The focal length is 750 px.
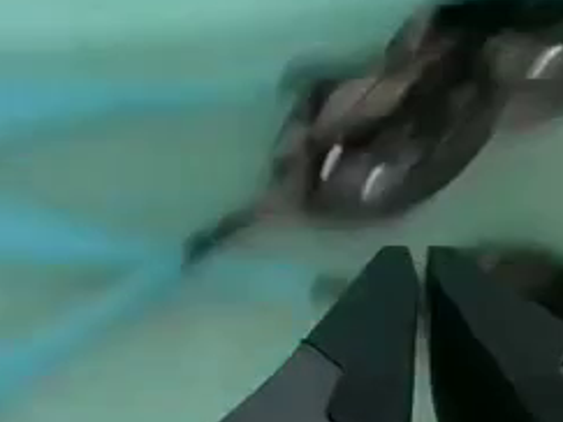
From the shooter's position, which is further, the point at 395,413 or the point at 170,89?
the point at 170,89

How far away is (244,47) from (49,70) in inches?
2.17

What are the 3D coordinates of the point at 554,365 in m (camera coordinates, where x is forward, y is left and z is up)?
(0.070, -0.026, -0.014)

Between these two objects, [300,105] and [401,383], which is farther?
[300,105]

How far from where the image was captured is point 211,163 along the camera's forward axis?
222 millimetres

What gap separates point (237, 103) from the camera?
22.1cm

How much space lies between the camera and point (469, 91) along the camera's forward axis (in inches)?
7.38

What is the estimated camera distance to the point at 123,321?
0.221 m

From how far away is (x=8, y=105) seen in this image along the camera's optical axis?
218mm

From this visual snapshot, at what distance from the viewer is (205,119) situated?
0.727 feet

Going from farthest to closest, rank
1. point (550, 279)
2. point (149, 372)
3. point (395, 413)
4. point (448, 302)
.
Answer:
point (149, 372)
point (550, 279)
point (448, 302)
point (395, 413)

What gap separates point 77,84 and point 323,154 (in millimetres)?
76

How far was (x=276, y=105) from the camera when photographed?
220mm

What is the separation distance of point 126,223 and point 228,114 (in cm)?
4.2

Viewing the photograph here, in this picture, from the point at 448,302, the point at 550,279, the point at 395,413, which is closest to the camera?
the point at 395,413

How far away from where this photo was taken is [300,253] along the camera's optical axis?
220 millimetres

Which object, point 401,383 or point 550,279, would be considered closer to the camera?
point 401,383

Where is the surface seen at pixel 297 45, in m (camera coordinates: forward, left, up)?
(0.219, -0.005, 0.048)

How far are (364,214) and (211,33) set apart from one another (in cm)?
7.1

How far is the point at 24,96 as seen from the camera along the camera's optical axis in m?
0.218

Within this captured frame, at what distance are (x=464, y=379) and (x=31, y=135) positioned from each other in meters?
0.168

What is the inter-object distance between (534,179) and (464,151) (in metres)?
0.037

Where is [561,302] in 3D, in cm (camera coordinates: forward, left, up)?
(19.5, -7.4, -2.4)
